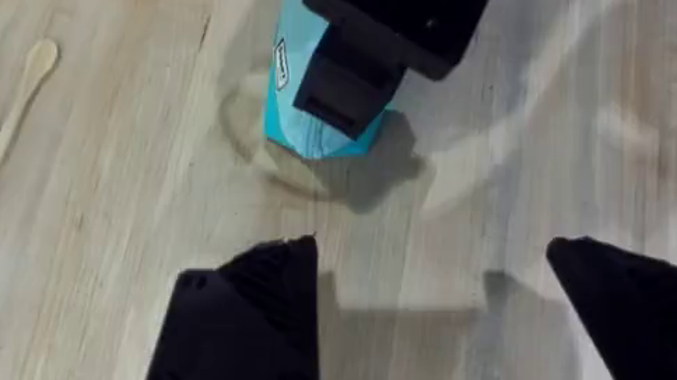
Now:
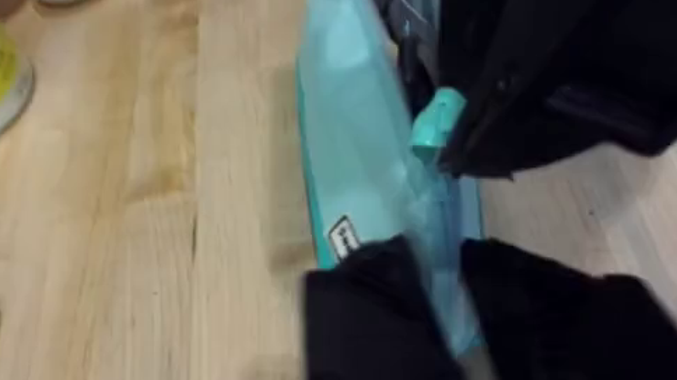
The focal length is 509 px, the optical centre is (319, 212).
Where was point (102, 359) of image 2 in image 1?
[124, 100]
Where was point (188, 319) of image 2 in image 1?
[186, 88]
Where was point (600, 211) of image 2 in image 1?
[498, 89]
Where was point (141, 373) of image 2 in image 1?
[148, 115]
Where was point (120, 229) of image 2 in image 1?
[153, 13]
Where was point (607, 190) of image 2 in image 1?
[511, 75]
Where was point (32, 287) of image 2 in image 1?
[85, 39]
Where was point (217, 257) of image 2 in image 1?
[216, 51]
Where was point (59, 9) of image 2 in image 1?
out of view
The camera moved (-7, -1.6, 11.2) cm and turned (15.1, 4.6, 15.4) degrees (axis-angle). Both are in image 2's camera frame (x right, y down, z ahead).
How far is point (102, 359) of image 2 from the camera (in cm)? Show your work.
Same point in image 1: (124, 100)
Lens distortion: small
With the camera's turn undone = (124, 100) rotated by (-15.1, -4.6, -15.4) degrees = (72, 295)
Disparity in y = 295 − 359 = -64 px
Pixels from centre = 295 − 212 = 83 px
Depth = (focal length × move down − pixels from centre × move ahead) / disparity = (509 × (-1.6) − 83 × 11.2) / (-64) = (-814.4 − 929.6) / (-64) = -1744 / (-64) = 27.2 cm
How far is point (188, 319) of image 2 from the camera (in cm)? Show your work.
Same point in image 1: (186, 88)
Lens distortion: small
With the camera's turn undone = (186, 88) rotated by (-15.1, -4.6, -15.4) degrees = (134, 267)
Disparity in x = 134 − 188 = -54 px
Pixels from centre = 134 − 319 = -185 px
Depth = (focal length × move right − pixels from centre × move ahead) / disparity = (509 × (-7) − (-185) × 11.2) / (-54) = (-3563 − (-2072)) / (-54) = -1491 / (-54) = 27.6 cm
